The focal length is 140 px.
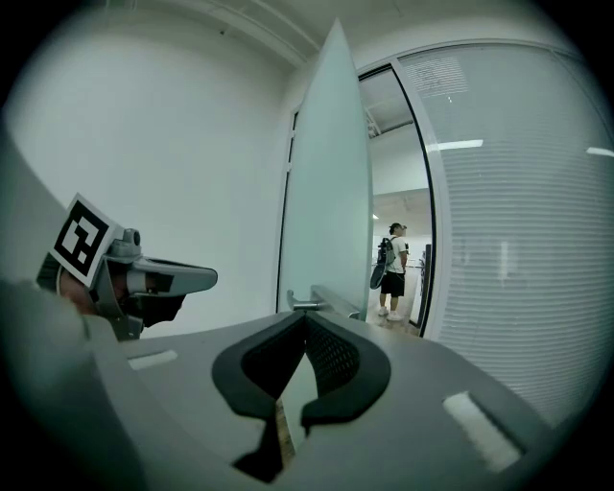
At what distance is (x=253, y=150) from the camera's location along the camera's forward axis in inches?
36.38

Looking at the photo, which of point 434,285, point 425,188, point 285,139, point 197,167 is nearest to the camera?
point 434,285

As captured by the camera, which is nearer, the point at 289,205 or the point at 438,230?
the point at 438,230

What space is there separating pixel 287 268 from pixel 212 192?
26.42 inches

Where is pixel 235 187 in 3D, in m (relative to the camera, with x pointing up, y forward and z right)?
(0.369, 0.855, -0.475)

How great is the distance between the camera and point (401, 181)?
2081 mm

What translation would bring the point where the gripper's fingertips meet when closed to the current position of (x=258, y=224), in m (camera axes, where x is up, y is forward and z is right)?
(0.179, 0.822, -0.323)

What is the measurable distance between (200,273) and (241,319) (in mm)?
897

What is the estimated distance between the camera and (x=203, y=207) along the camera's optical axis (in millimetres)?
750

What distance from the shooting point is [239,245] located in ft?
2.822

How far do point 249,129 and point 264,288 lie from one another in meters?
1.195

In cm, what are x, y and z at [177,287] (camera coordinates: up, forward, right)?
(-4.6, 11.9, -13.7)

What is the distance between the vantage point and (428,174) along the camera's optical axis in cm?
41.2

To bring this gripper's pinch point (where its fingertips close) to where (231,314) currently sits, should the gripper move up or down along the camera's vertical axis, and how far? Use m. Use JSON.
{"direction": "down", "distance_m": 0.400}

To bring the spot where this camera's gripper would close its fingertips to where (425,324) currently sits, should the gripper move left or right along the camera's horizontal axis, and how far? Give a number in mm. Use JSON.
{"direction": "right", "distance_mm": 412}

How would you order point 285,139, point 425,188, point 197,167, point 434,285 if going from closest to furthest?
point 434,285 < point 197,167 < point 285,139 < point 425,188

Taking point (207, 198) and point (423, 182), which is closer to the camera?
point (207, 198)

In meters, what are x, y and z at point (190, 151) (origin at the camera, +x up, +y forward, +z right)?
(0.594, 0.678, -0.753)

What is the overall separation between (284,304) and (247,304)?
0.253m

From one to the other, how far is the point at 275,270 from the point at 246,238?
287mm

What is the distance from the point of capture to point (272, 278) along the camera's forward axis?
3.091 feet

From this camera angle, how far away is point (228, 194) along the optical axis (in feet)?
2.725

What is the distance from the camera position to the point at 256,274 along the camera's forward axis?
91.1 cm

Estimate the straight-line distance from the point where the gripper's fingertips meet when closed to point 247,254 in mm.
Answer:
867

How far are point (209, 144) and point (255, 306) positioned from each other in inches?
45.06

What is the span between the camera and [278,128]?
1059mm
